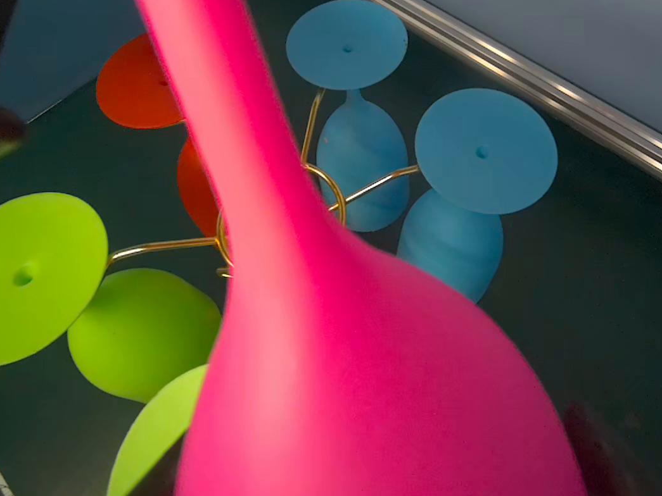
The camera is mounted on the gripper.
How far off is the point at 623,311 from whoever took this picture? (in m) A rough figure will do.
Close to 0.47 meters.

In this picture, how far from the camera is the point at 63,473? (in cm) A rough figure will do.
Looks like 49 centimeters.

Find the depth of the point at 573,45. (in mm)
Roughly 476 millimeters from the viewpoint.

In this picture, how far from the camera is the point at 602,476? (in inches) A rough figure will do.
Roughly 3 inches from the viewpoint.

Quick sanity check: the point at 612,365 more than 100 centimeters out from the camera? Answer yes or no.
no

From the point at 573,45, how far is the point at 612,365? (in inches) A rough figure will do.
Looks like 14 inches.

